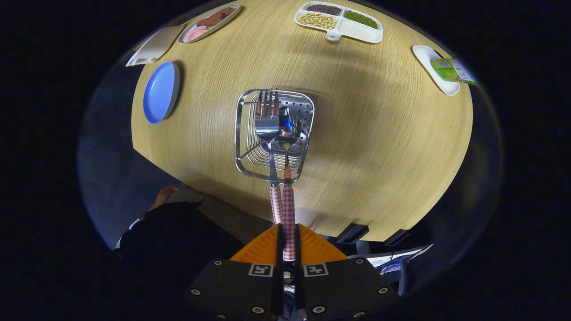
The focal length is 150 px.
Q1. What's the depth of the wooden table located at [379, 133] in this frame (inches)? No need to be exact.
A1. 8 in

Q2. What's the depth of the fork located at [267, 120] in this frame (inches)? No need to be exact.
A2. 6 in

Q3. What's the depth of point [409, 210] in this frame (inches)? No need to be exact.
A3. 10 in

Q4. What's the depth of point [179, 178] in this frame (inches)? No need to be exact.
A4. 15 in

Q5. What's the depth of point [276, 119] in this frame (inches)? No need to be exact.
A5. 6 in

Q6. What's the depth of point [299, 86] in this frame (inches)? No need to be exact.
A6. 7 in

